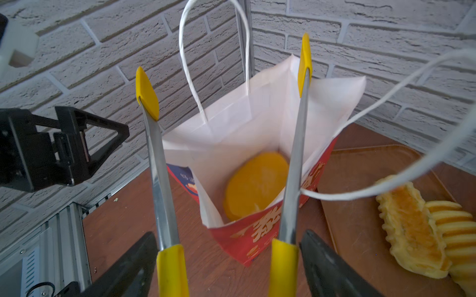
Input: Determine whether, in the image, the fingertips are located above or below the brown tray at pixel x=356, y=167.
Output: Below
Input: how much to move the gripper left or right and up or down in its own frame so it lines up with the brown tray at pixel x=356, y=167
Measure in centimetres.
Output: Right 28.7 cm; down 12.5 cm
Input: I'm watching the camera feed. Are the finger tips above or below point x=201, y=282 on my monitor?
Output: Above
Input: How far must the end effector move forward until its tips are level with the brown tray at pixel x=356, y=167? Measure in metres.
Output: Around 0.262 m
